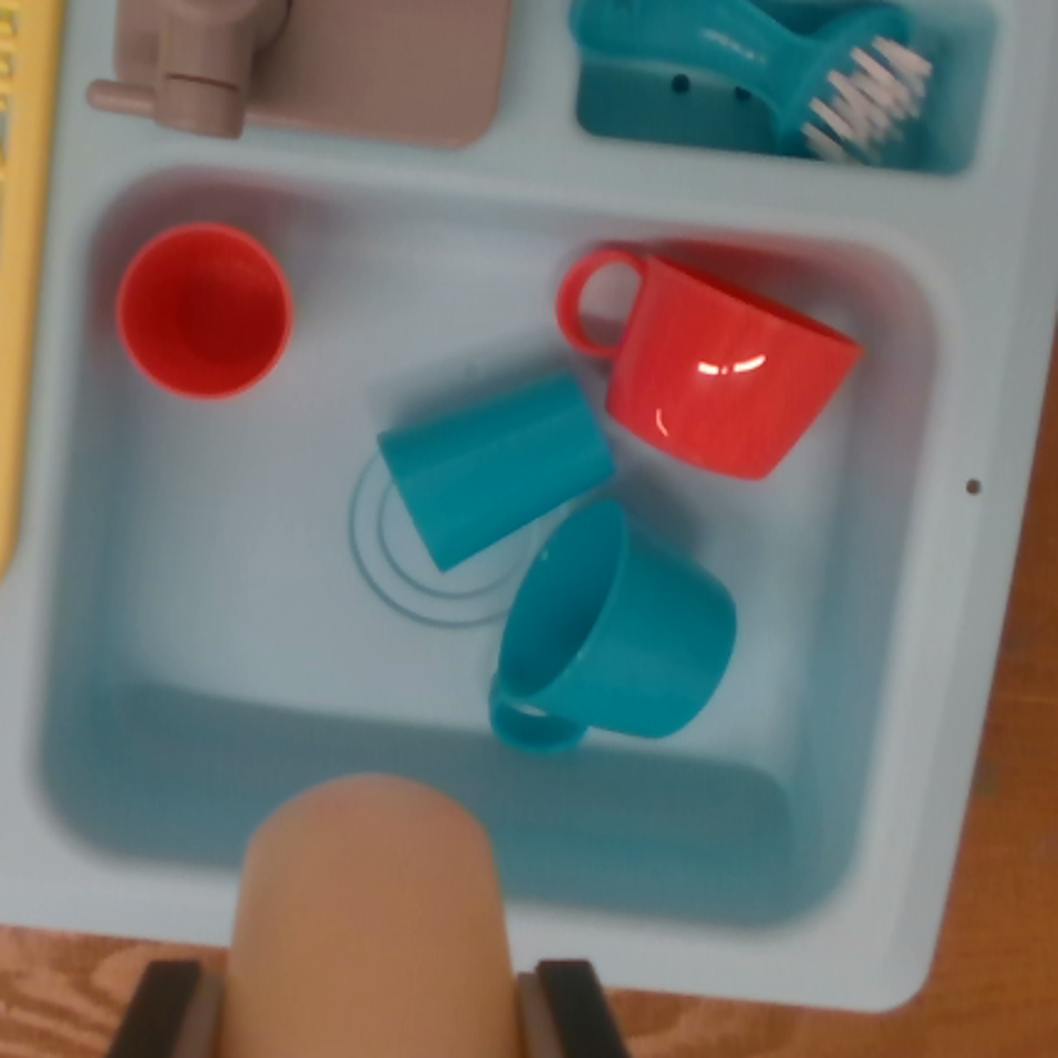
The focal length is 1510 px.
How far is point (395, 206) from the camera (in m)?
0.381
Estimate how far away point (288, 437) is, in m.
0.410
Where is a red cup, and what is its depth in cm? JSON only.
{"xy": [724, 372], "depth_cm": 36.2}
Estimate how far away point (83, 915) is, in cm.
37.0
